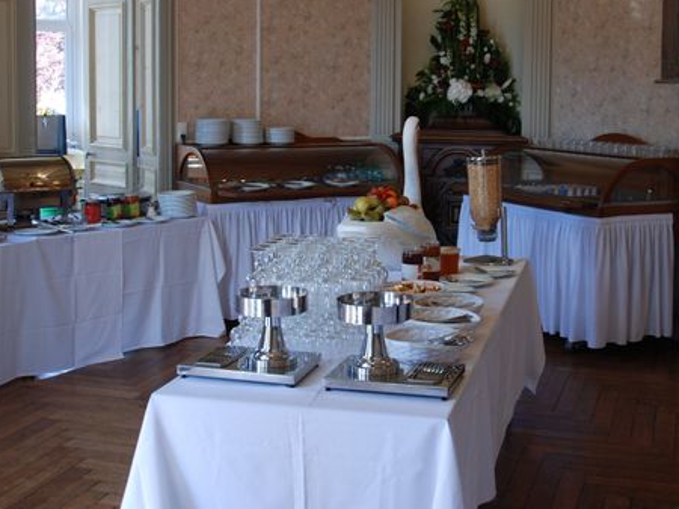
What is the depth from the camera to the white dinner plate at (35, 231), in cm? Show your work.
Opposite edges: (13, 231), (62, 231)
Actual size across the line of sight ≈ 25.2 cm
Size in pixels = 62 - 13 = 49 px
Focal length ≈ 940 px
Distance from the camera = focal length · actual size / size in pixels = 940 · 25.2 / 49 = 483.4 cm
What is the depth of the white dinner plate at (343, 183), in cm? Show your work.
Opposite edges: (323, 182), (359, 182)
Actual size across the line of sight ≈ 25.0 cm
Size in pixels = 359 - 323 = 36 px
Distance from the camera = focal length · actual size / size in pixels = 940 · 25.0 / 36 = 652.8 cm
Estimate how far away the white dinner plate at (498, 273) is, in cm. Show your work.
Opposite edges: (481, 272), (516, 272)
Actual size across the line of sight ≈ 14.1 cm
Size in pixels = 516 - 481 = 35 px
Distance from the camera = focal length · actual size / size in pixels = 940 · 14.1 / 35 = 378.7 cm
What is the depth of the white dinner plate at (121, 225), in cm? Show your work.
Opposite edges: (102, 227), (141, 221)
Actual size across the line of sight ≈ 22.3 cm
Size in pixels = √((141 - 102)² + (227 - 221)²) = 39 px
Distance from the camera = focal length · actual size / size in pixels = 940 · 22.3 / 39 = 537.5 cm
